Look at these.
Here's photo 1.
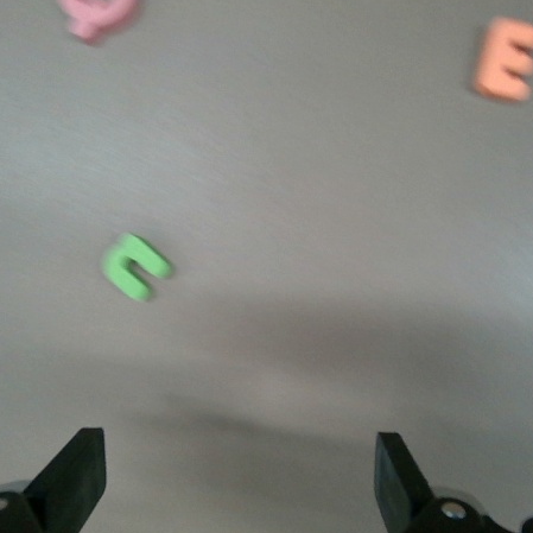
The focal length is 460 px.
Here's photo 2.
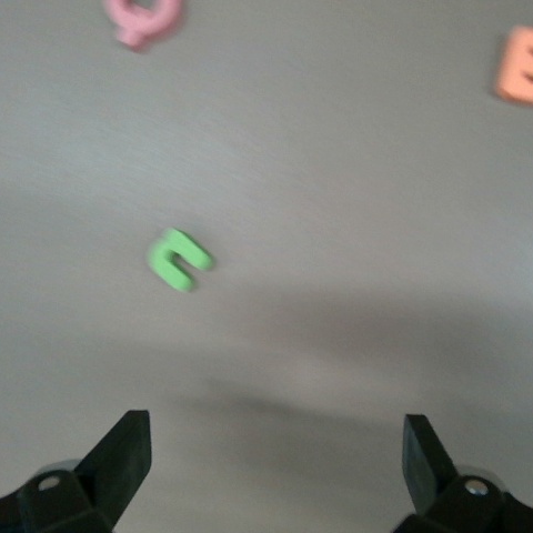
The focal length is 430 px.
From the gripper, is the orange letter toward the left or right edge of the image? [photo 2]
Right.
